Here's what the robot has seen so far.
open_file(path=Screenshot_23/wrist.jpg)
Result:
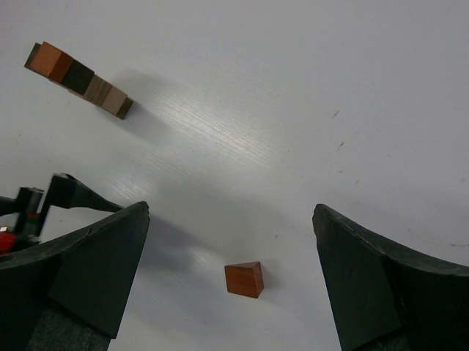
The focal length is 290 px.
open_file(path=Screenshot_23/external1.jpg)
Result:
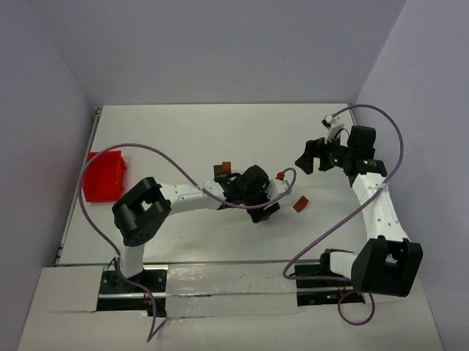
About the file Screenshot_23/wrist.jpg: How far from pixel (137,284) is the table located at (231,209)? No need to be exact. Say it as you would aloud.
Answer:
six inches
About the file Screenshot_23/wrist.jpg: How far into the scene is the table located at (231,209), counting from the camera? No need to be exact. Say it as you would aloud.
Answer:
thirteen inches
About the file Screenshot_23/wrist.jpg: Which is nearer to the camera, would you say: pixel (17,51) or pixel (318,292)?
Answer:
pixel (318,292)
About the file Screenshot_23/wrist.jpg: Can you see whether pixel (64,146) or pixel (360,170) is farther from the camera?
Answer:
pixel (64,146)
